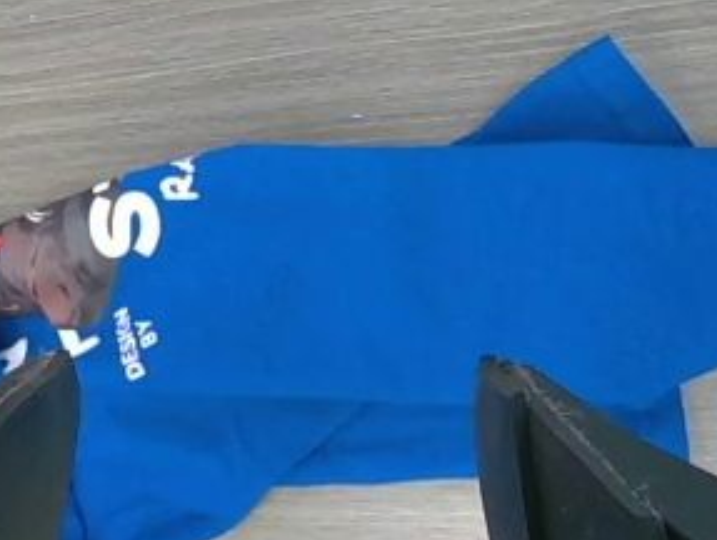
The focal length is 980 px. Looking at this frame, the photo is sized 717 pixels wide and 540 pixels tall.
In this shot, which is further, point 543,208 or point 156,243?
point 156,243

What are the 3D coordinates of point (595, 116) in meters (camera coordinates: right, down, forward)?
(0.091, -0.060, 0.385)

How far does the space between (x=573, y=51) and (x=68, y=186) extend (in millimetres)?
237

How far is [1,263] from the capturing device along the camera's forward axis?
0.411 meters

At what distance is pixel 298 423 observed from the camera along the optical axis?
0.412m

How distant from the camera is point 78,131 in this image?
18.10 inches

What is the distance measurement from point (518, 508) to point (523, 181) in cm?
24.8

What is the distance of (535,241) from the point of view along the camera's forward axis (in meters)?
0.371

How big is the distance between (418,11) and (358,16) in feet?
0.088

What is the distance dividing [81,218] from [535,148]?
0.612 ft

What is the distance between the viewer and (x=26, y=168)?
464 mm

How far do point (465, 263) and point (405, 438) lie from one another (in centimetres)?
8.1

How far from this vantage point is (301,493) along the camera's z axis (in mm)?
419

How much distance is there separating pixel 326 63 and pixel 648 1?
138 mm

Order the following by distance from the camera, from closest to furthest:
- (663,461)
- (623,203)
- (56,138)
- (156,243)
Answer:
(663,461), (623,203), (156,243), (56,138)

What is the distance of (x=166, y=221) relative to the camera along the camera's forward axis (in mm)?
401

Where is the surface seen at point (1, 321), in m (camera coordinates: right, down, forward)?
(-0.158, 0.023, 0.423)

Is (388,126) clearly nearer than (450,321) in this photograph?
No

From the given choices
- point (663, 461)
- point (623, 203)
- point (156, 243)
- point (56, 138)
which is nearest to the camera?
point (663, 461)

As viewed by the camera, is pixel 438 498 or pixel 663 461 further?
pixel 438 498

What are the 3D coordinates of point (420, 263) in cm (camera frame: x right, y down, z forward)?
(2.4, -0.2, 38.3)

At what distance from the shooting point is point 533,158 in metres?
0.370

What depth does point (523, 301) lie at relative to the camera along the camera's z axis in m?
0.376
